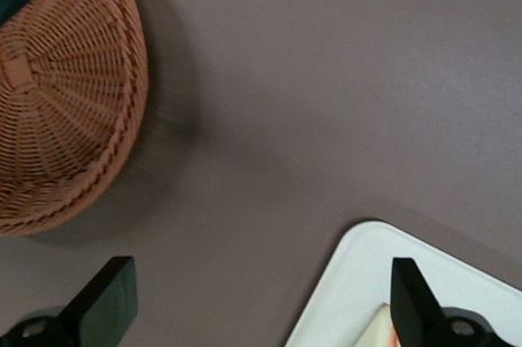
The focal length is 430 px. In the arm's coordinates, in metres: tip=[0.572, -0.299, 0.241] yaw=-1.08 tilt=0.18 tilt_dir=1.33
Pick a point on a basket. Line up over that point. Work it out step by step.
Basket: at (41, 106)
Going straight down, the gripper lands at: (319, 169)
Gap right in the picture ≈ -0.263 m
Gap up in the picture ≈ 0.060 m
Picture right, in the arm's axes = (cos(yaw), sin(yaw)) = (cos(-1.08), sin(-1.08)) = (0.471, -0.882)
Picture up, in the arm's axes = (-sin(yaw), cos(yaw)) = (0.882, 0.471)
Move = gap right * picture right + gap up * picture up = -0.263 * (0.471, -0.882) + 0.060 * (0.882, 0.471) = (-0.071, 0.260) m
Target = tip + move = (0.572, -0.299) + (-0.071, 0.260) = (0.501, -0.039) m
Length of the move = sqrt((-0.071)^2 + 0.260^2) = 0.270 m
Already lined up (within 0.02 m)? 0.270 >= 0.02, so no
